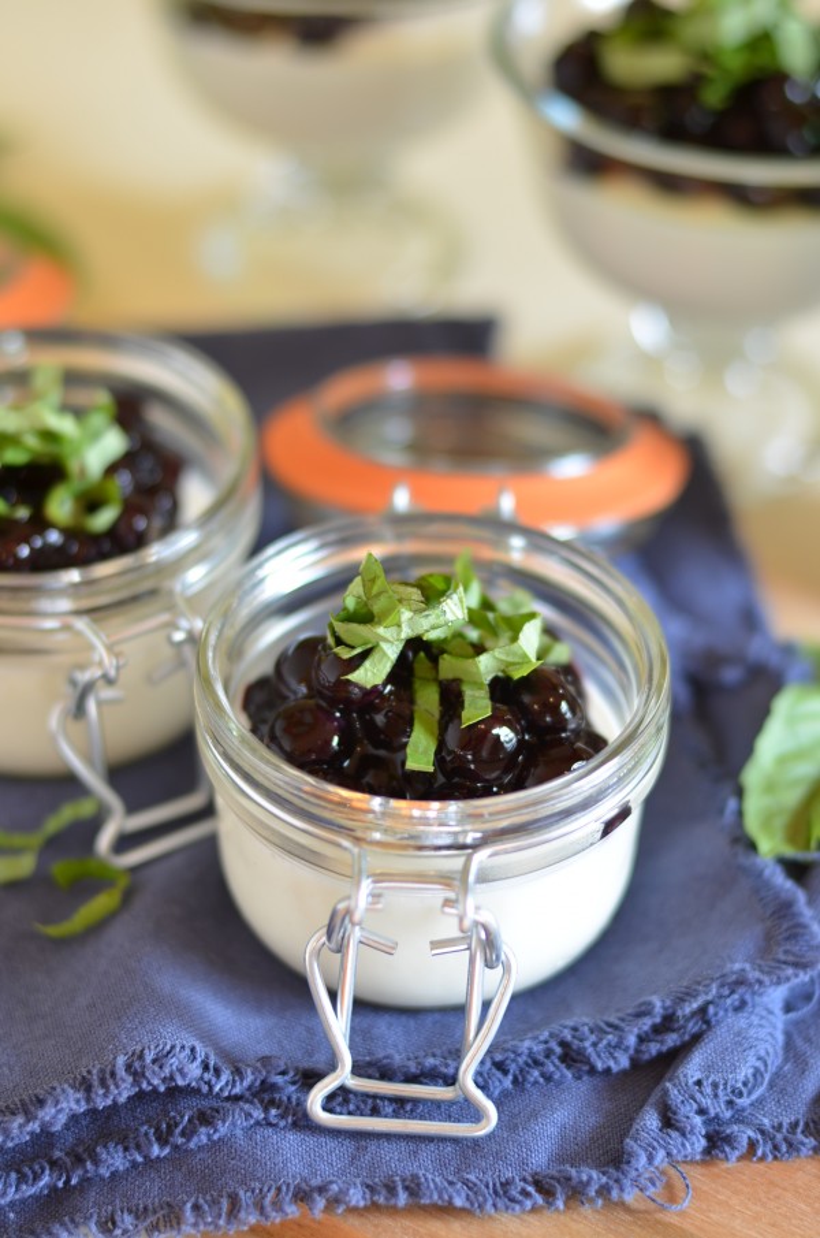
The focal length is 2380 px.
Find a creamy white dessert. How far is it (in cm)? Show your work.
Pixel: (413, 976)
Edges: (237, 906), (622, 898)
Apparent size = sqrt((622 - 237)**2 + (906 - 898)**2) = 385 px
True size ~ 6.9 cm
Depth = focal length * true size / apparent size = 2380 * 6.9 / 385 = 42.7 cm
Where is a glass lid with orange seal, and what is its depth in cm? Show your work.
Pixel: (476, 450)
Edges: (263, 430), (689, 467)
Apparent size = sqrt((689 - 263)**2 + (467 - 430)**2) = 428 px
True size ~ 9.7 cm
Depth = focal length * true size / apparent size = 2380 * 9.7 / 428 = 53.9 cm
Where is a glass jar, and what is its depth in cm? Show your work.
Pixel: (432, 847)
Edges: (391, 1003), (477, 519)
Apparent size = sqrt((477 - 391)**2 + (1003 - 519)**2) = 492 px
True size ~ 8.8 cm
Depth = focal length * true size / apparent size = 2380 * 8.8 / 492 = 42.6 cm
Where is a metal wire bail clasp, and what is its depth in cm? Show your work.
Pixel: (474, 1025)
Edges: (406, 1134), (412, 874)
Apparent size = sqrt((412 - 406)**2 + (1134 - 874)**2) = 260 px
True size ~ 4.4 cm
Depth = focal length * true size / apparent size = 2380 * 4.4 / 260 = 40.3 cm
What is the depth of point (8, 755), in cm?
48.4
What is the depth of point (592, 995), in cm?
44.0
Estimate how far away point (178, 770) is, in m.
0.49
